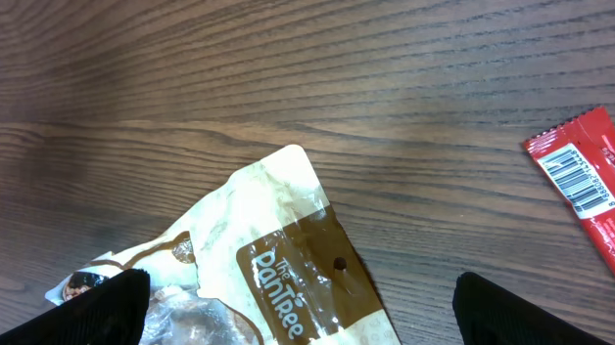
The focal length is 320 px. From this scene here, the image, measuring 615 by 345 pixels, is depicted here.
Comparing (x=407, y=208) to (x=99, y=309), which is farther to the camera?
(x=407, y=208)

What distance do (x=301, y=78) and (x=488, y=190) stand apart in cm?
12.0

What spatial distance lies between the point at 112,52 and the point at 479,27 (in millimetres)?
250

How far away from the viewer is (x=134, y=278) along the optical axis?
88mm

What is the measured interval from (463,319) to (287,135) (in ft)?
0.455

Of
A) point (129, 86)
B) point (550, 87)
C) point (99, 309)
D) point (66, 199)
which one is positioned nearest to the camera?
point (99, 309)

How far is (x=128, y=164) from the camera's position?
9.73 inches

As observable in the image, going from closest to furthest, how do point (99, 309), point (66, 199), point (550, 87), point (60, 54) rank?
point (99, 309) → point (550, 87) → point (60, 54) → point (66, 199)

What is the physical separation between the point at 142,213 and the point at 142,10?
5.99 inches

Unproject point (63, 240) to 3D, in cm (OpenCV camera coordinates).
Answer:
(-22.5, 6.3, 28.8)

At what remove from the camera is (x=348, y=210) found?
192 mm

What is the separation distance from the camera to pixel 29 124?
283 mm

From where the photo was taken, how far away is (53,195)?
0.933 feet

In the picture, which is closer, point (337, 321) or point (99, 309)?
point (99, 309)

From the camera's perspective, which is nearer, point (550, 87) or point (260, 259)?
point (550, 87)

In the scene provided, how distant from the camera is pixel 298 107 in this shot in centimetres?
19.4

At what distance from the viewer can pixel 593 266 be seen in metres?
0.153

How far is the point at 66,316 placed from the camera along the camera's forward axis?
0.064 metres

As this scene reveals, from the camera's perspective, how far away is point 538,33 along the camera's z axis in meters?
0.149

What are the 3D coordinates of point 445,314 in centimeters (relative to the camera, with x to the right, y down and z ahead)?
(7.8, 8.0, 18.0)

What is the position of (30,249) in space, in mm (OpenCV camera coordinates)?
(-272, 76, 307)

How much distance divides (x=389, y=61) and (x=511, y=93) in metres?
0.062
